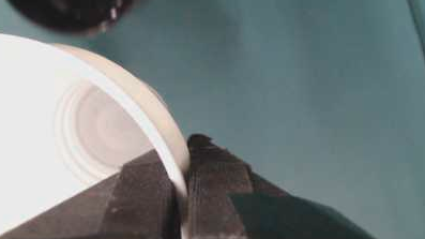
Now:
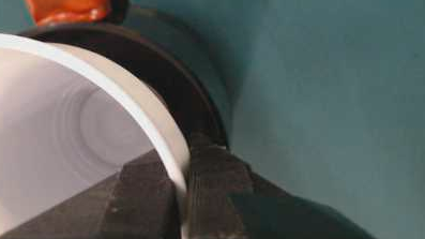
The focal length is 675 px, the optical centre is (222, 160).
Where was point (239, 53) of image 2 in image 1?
out of view
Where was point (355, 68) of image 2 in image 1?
out of view
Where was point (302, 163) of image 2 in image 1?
[220, 1]
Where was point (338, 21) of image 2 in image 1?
out of view
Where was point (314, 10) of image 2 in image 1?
out of view
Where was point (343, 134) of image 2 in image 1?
out of view
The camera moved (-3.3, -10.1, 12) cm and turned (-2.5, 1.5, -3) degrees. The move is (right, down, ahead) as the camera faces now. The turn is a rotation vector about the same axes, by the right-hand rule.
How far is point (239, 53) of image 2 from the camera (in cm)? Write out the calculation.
In image 1: out of view, so can't triangulate
Depth ≈ 21.9 cm
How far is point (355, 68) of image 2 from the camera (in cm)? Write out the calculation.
In image 1: out of view, so can't triangulate
Depth ≈ 22.0 cm
